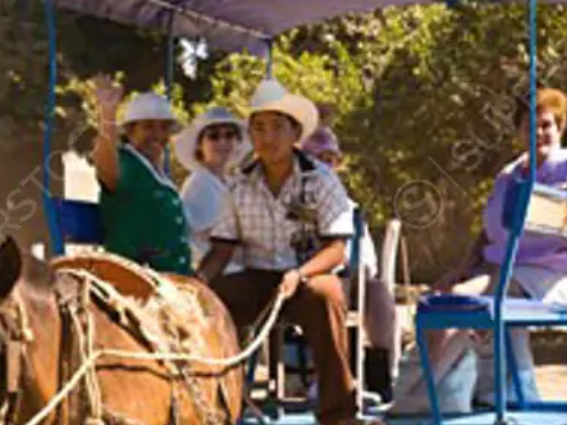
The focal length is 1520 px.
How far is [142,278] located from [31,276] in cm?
107

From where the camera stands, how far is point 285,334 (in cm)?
768

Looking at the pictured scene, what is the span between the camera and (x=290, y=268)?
726 centimetres

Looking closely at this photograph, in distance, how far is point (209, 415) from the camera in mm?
6082

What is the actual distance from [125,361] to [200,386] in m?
0.74

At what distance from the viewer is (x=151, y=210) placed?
6.87 meters

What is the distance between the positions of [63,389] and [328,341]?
212cm

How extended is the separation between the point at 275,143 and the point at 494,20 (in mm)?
12585

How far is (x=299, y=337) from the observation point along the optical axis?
773 cm

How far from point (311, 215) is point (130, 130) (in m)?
0.96

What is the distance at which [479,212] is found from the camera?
67.2 ft

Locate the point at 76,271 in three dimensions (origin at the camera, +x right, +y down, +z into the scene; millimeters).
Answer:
(-743, 213, 5436)

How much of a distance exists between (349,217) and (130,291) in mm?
1486

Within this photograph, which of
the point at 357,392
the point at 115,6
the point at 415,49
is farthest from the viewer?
the point at 415,49

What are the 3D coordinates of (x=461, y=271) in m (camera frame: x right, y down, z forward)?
(0.93, 0.32, 8.19)

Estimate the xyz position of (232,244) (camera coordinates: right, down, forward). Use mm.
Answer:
(-246, 154, 7324)

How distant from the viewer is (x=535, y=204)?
6995mm

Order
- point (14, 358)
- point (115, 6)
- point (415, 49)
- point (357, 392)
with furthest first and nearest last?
point (415, 49), point (115, 6), point (357, 392), point (14, 358)

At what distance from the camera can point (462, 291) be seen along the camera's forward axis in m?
7.40

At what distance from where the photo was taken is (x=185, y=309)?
611cm

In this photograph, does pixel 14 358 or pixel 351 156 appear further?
pixel 351 156

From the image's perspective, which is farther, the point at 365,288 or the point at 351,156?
the point at 351,156
